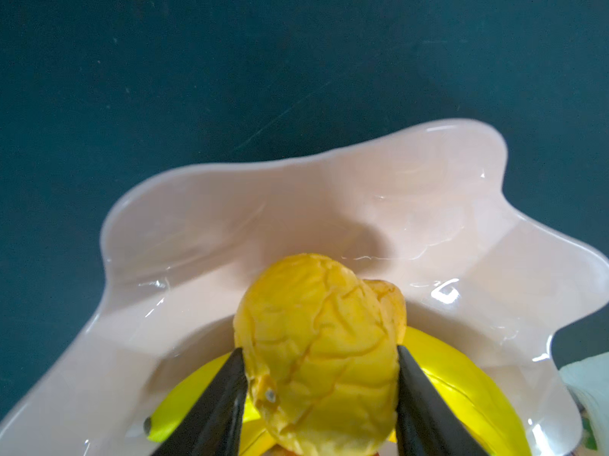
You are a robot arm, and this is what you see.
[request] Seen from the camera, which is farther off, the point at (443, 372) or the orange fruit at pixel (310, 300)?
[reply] point at (443, 372)
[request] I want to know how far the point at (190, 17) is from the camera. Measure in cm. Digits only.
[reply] 11.0
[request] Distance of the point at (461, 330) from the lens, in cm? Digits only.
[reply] 15.3
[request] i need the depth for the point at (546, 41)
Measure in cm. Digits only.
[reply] 13.5
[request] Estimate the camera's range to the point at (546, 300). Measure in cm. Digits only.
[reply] 12.4
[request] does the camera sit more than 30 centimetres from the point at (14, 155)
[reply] no
